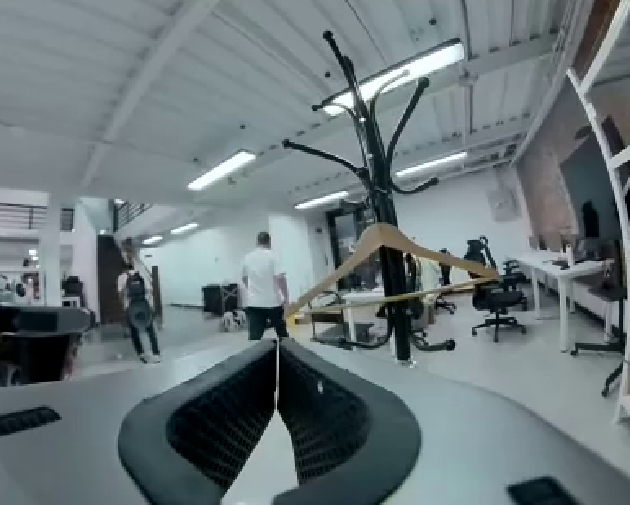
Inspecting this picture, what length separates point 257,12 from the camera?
1.180m

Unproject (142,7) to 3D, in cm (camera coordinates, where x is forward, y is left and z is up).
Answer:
(85.9, 103.8, 154.7)

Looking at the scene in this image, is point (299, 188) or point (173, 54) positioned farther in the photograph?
point (299, 188)

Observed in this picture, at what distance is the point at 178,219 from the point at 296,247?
2.524m

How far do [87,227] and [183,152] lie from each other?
3.435 m

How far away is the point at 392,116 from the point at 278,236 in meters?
2.988

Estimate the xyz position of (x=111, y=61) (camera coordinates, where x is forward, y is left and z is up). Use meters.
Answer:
(1.158, 1.537, 1.469)

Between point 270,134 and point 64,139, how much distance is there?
259.4 centimetres

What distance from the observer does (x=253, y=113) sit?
2356 millimetres

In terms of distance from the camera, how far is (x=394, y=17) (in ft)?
4.491

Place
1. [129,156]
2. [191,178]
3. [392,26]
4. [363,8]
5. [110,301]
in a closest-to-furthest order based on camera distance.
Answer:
1. [363,8]
2. [392,26]
3. [129,156]
4. [191,178]
5. [110,301]

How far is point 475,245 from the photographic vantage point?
9.867 feet

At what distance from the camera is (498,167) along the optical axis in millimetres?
4364

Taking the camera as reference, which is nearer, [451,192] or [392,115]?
[392,115]

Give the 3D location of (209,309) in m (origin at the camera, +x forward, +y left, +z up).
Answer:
(5.200, 2.335, -1.342)

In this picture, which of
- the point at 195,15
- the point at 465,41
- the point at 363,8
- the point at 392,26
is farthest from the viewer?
the point at 465,41

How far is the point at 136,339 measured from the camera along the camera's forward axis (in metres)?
2.980

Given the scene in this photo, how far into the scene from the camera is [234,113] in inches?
89.38

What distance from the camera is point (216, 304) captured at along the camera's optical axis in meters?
5.150

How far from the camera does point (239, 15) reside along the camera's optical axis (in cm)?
116.7

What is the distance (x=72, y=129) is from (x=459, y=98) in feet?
15.289

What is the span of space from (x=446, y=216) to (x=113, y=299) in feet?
24.542
